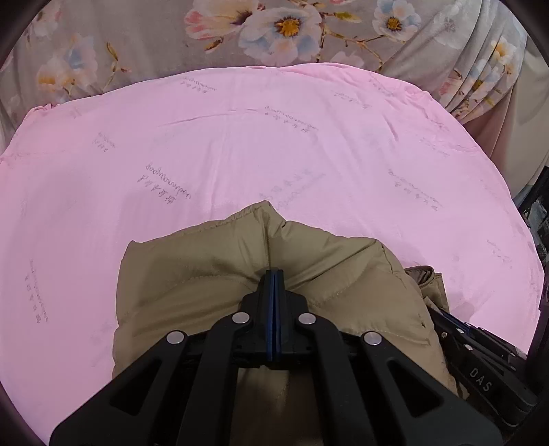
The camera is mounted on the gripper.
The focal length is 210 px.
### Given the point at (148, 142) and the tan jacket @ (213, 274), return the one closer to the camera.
the tan jacket @ (213, 274)

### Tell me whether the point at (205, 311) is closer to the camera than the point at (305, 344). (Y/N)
N

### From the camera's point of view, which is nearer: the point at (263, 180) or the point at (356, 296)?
the point at (356, 296)

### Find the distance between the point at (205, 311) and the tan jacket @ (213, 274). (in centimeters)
2.6 centimetres

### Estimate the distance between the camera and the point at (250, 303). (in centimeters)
9.3 centimetres

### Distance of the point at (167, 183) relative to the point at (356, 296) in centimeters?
22.9 centimetres

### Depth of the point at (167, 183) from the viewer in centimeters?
22.8 centimetres

